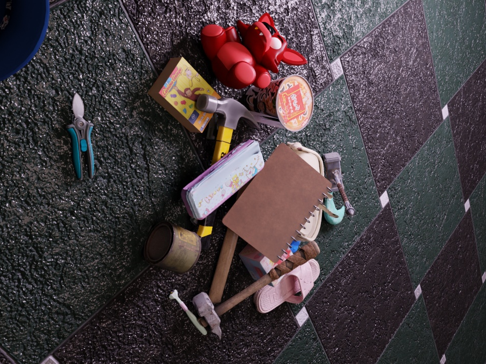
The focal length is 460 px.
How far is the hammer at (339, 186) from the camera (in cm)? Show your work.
Edge pixels: (331, 152), (348, 216)
True size across the view: about 16.6 cm
Size in pixels = sqrt((348 - 331)^2 + (216 - 152)^2) = 66 px
Distance from the camera = focal length * true size / size in pixels = 460 * 16.6 / 66 = 115.7 cm
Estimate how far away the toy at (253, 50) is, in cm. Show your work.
Edge pixels: (217, 78), (285, 38)
True size across the view: about 16.7 cm
Size in pixels = sqrt((285 - 217)^2 + (78 - 38)^2) = 79 px
Distance from the camera = focal length * true size / size in pixels = 460 * 16.7 / 79 = 97.2 cm
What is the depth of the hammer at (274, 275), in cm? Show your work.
Edge pixels: (210, 327), (314, 241)
True size across the view: about 30.7 cm
Size in pixels = sqrt((314 - 210)^2 + (327 - 241)^2) = 135 px
Distance from the camera = focal length * true size / size in pixels = 460 * 30.7 / 135 = 104.6 cm
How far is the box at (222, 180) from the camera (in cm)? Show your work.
Edge pixels: (186, 209), (259, 148)
True size across the view: about 19.7 cm
Size in pixels = sqrt((259 - 186)^2 + (209 - 148)^2) = 95 px
Distance from the camera = focal length * true size / size in pixels = 460 * 19.7 / 95 = 95.4 cm
